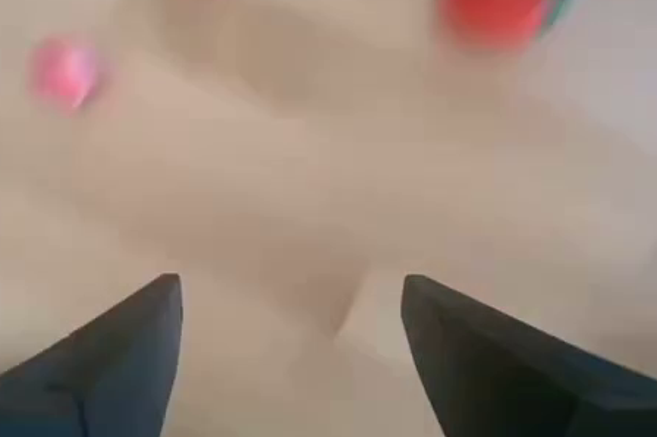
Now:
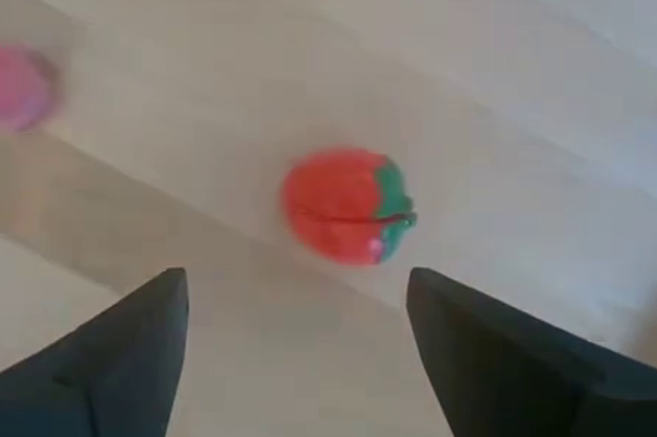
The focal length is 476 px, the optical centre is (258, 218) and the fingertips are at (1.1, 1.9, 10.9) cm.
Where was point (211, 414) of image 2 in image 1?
[378, 228]
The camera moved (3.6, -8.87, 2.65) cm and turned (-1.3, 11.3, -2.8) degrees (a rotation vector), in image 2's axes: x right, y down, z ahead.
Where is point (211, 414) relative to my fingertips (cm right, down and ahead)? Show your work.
In image 1: (378, 228)
Lens distortion: small
Corrected for the turn = (378, 228) rotated by (1.3, -11.3, 2.8) degrees = (281, 220)
Parallax in y = 220 - 414 = -194 px
Pixels from centre = 220 - 218 = 2 px
Depth = (focal length * move down - pixels from centre * move ahead) / parallax = (476 * (-8.87) - 2 * 2.65) / (-194) = (-4222.12 - 5.3) / (-194) = -4227.42 / (-194) = 21.8 cm
Right of the camera = (x - centre x) * depth / focal length = (211 - 258) * 21.8 / 476 = -2.2 cm
Down from the camera = (y - centre y) * depth / focal length = (414 - 218) * 21.8 / 476 = 9.0 cm
From the fingertips = (right, down, depth) - fingertips = (-2.2, 9.0, 21.8) - (1.1, 1.9, 10.9) = (-3.3, 7.1, 10.9) cm
Between the fingers? no
